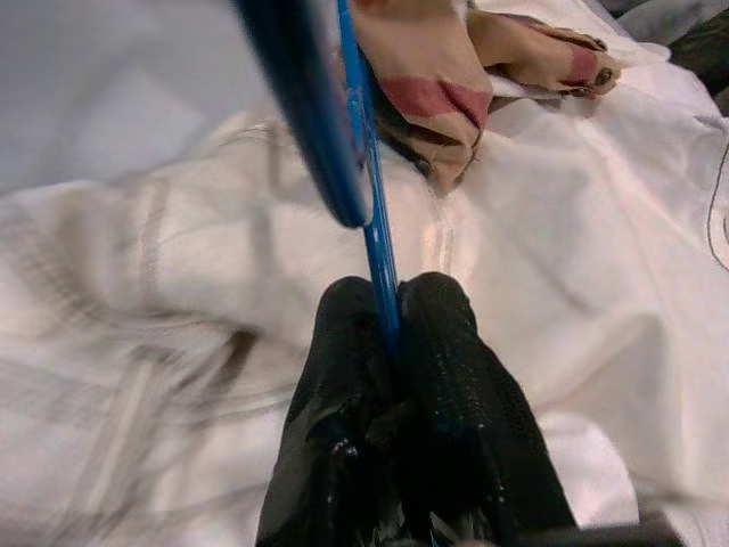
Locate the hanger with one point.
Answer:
(366, 205)

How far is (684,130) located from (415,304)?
27.5 centimetres

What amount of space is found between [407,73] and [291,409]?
0.163 meters

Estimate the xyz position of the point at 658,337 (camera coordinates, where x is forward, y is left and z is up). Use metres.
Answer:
(0.186, -0.120, -0.028)

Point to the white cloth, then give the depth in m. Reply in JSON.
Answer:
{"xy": [570, 285], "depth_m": 0.191}

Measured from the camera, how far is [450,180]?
204mm

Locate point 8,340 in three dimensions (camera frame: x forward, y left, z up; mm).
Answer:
(109, 86, -17)

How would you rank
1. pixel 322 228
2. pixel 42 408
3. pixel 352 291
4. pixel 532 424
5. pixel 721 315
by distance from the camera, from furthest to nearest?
pixel 721 315 > pixel 322 228 > pixel 42 408 > pixel 352 291 > pixel 532 424

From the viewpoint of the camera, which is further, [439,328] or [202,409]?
[202,409]

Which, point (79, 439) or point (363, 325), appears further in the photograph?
point (79, 439)

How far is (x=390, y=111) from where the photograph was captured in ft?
0.660

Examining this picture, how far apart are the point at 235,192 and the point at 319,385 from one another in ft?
0.280

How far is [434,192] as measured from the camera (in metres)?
0.197

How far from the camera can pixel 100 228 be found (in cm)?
11.9

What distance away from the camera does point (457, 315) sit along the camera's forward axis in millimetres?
77

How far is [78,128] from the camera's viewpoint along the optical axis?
0.195 meters

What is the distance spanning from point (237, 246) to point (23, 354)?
5.7cm

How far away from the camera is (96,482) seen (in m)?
0.116

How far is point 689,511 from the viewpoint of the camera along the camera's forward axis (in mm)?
172
